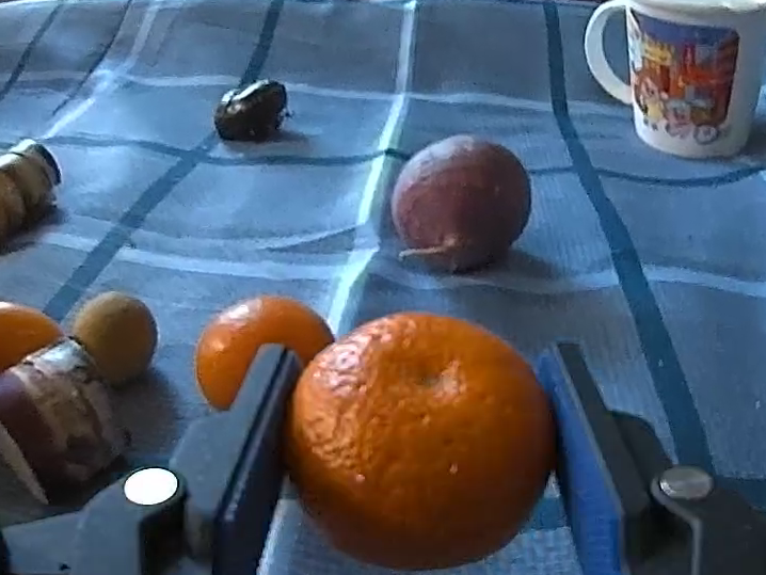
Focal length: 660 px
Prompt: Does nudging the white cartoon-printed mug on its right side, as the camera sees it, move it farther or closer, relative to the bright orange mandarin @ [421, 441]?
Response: Closer

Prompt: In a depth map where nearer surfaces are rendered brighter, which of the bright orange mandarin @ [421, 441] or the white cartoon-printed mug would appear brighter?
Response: The bright orange mandarin

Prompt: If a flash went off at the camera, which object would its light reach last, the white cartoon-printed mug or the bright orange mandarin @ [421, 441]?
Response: The white cartoon-printed mug

